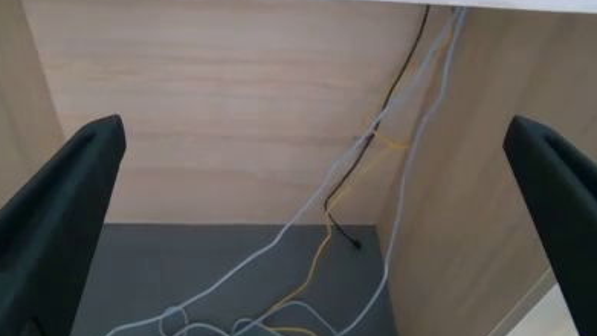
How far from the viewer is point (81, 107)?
3.294ft

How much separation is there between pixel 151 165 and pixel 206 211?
0.20 meters

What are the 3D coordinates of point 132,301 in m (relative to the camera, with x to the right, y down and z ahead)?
(-0.381, 0.305, 1.179)

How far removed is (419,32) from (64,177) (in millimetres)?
898

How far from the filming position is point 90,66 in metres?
0.93

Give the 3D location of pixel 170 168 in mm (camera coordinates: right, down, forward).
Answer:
(-291, 2, 1159)

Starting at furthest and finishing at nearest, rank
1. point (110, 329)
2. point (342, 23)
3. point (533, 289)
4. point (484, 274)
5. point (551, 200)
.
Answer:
point (110, 329) → point (342, 23) → point (484, 274) → point (533, 289) → point (551, 200)

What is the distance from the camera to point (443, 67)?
0.95 meters

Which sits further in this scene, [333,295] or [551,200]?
[333,295]

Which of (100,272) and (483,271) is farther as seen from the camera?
(100,272)

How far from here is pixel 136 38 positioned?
2.945 feet

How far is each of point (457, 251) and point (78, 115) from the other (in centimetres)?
76.6

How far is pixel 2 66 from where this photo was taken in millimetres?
776

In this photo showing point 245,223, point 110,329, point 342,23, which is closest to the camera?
point 342,23

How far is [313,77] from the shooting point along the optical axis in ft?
3.25

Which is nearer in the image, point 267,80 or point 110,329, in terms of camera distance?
point 267,80

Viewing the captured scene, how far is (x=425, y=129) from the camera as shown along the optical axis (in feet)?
3.42

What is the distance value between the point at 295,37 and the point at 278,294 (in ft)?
2.01

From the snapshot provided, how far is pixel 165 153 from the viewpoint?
1.12m

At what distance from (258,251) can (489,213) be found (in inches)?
25.05

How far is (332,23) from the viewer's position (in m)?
0.90

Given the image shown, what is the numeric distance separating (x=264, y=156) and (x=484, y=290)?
53.7 centimetres

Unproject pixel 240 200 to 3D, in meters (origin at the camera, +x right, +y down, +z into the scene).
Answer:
(-0.143, 0.080, 1.261)
